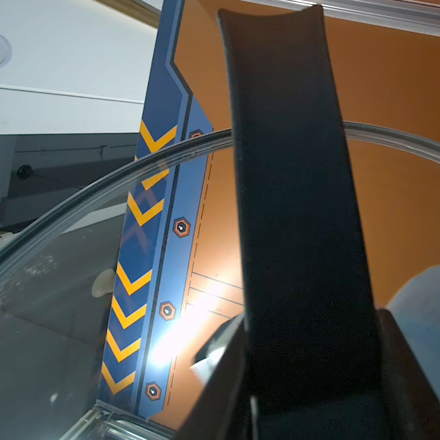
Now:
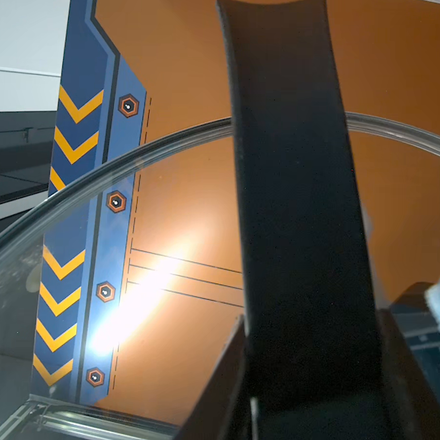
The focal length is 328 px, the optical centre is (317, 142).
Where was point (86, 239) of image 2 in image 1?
[153, 259]
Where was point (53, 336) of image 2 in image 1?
[120, 347]
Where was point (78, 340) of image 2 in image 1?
[141, 354]
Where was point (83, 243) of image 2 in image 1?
[151, 263]
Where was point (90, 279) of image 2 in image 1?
[155, 298]
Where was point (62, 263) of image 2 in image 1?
[132, 280]
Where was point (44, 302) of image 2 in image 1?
[114, 315]
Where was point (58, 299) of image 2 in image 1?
[126, 313]
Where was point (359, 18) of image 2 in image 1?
[414, 62]
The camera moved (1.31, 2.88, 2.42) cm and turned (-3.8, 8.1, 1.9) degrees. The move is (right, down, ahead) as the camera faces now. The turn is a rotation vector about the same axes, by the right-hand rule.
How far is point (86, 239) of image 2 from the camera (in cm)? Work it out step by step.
Match in image 1: (153, 259)
Lens distortion: small, but non-square pixels can throw off triangulation
Depth ≈ 72.9 cm
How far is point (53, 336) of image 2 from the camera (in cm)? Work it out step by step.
Match in image 1: (120, 347)
Lens distortion: small, but non-square pixels can throw off triangulation
Depth ≈ 75.6 cm
